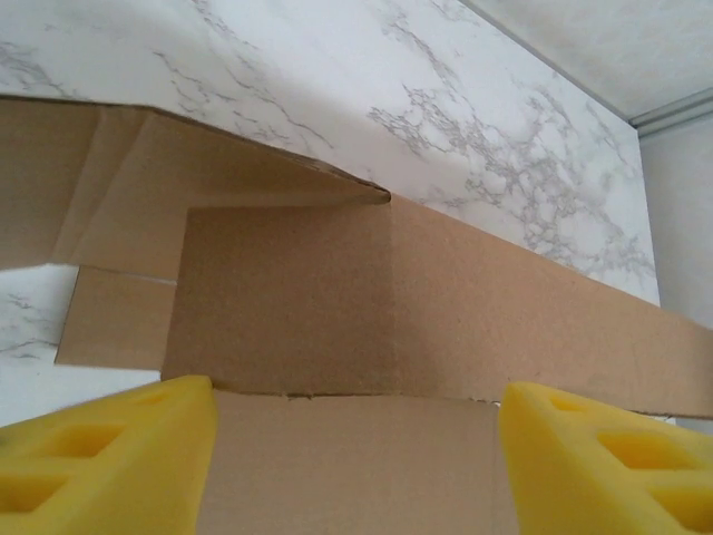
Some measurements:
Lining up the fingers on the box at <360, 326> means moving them 0 cm to the right and 1 cm up.
